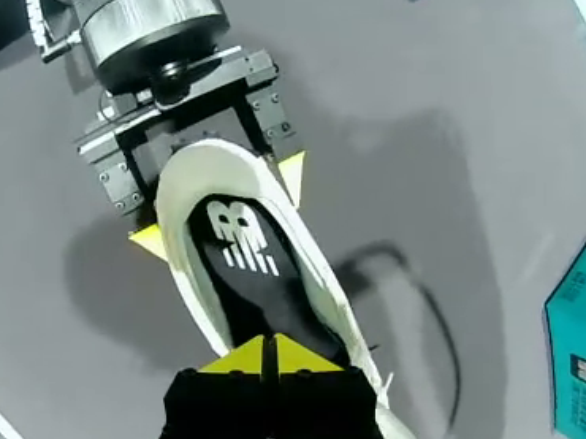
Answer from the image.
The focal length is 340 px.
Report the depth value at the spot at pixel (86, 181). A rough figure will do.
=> 23cm.
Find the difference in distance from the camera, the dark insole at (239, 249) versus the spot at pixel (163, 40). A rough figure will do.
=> 11cm.
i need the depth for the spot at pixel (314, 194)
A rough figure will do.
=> 26cm.
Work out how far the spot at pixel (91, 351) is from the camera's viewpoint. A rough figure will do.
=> 24cm.
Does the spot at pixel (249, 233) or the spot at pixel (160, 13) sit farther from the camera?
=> The spot at pixel (249, 233).
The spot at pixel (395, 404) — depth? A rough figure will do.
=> 30cm.
